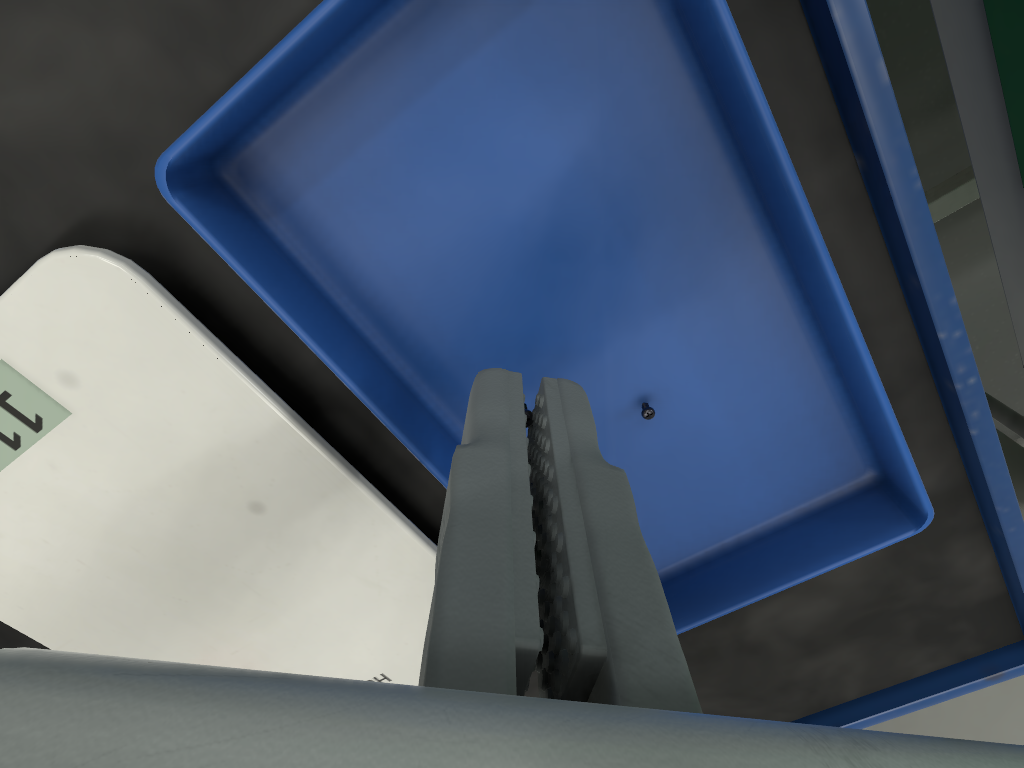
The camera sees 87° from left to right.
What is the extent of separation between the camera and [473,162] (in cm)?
15.4

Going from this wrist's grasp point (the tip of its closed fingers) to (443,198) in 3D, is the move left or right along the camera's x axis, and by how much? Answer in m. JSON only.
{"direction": "left", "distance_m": 0.022}

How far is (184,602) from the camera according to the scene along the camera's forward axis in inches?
8.61

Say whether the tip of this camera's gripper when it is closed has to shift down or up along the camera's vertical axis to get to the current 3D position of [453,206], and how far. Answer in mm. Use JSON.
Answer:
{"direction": "up", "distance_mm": 51}

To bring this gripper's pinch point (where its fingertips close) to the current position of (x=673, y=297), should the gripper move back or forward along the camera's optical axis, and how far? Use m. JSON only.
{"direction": "forward", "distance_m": 0.028}

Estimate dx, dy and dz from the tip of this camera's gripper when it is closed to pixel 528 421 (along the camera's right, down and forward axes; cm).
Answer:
(0.2, 1.0, -2.1)

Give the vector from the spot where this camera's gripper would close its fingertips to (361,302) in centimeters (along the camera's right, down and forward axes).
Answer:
(-5.1, -2.4, 2.8)

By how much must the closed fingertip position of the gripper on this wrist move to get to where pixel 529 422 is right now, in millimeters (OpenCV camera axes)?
(2, 11, -20)

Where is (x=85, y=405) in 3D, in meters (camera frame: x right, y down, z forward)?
(-0.136, 0.007, 0.174)

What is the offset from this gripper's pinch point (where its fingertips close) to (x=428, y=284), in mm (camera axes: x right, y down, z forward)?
(-29, -30, 25)

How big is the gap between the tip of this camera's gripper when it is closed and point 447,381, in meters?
0.049

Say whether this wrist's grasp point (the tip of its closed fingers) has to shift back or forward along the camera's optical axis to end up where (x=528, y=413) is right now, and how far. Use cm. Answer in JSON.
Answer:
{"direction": "back", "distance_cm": 2.1}

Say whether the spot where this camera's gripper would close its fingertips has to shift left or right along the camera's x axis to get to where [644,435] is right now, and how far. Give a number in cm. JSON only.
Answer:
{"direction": "right", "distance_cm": 4.7}

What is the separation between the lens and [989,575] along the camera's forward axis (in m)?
0.244

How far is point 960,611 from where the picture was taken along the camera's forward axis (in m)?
0.256

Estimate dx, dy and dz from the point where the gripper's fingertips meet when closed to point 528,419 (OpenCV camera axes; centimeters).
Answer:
(0.2, 1.0, -2.0)

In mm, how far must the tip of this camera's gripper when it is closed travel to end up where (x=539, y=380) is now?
43
